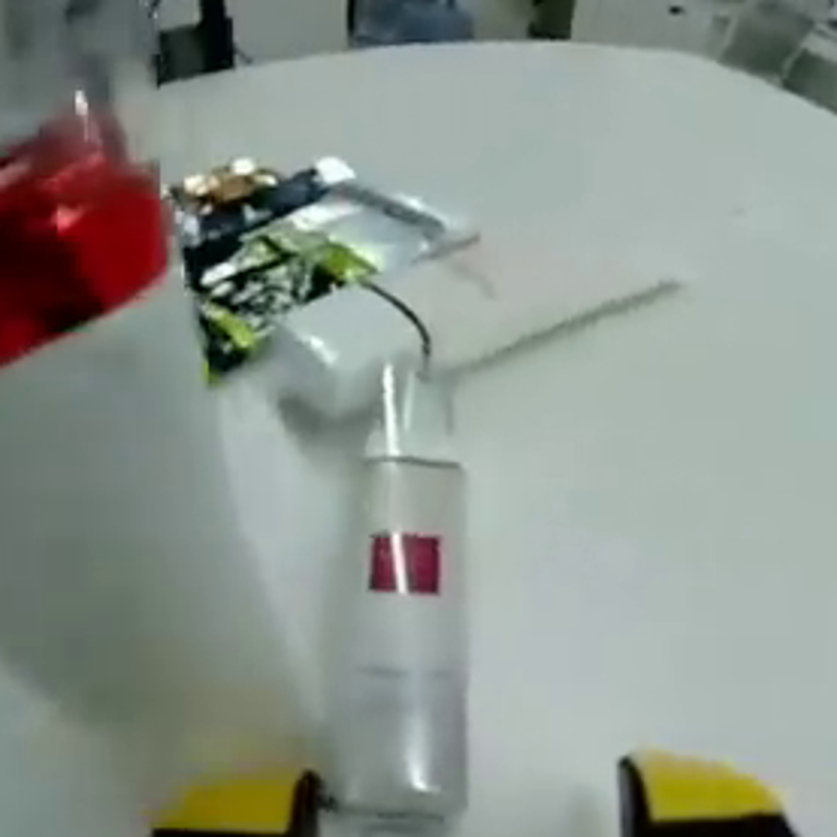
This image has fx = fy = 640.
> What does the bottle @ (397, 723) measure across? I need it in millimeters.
A grasp on the bottle @ (397, 723) requires a jaw opening of about 24 mm.
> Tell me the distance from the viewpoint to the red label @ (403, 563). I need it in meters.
From the viewpoint of this photo, the red label @ (403, 563) is 0.133 m away.
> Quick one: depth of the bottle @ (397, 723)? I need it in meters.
The estimated depth of the bottle @ (397, 723) from the camera is 0.115 m.
